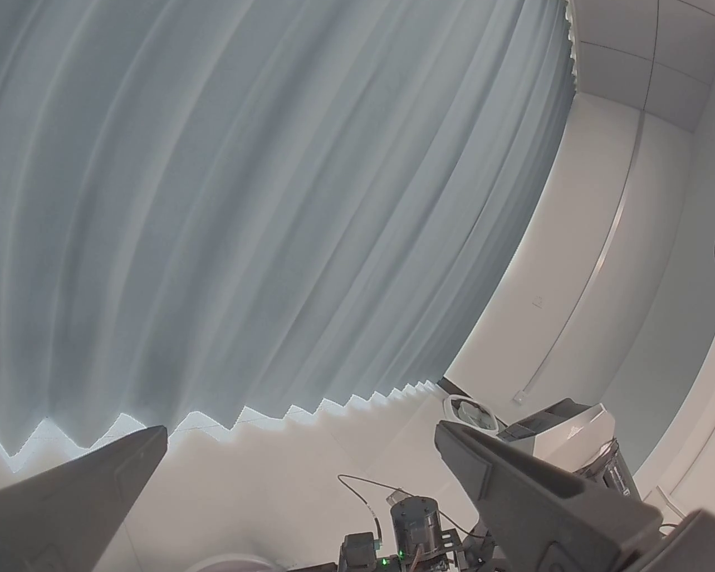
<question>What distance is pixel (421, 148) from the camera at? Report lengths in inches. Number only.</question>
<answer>31.7</answer>
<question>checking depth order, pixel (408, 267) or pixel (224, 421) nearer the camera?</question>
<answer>pixel (224, 421)</answer>
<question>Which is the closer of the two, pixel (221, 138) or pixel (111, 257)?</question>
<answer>pixel (111, 257)</answer>
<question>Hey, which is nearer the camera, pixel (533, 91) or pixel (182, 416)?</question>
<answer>pixel (182, 416)</answer>
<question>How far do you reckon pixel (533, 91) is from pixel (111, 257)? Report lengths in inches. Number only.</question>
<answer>72.1</answer>
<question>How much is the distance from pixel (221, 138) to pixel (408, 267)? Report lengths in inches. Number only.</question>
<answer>30.5</answer>
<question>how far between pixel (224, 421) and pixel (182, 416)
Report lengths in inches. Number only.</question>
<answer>5.3</answer>
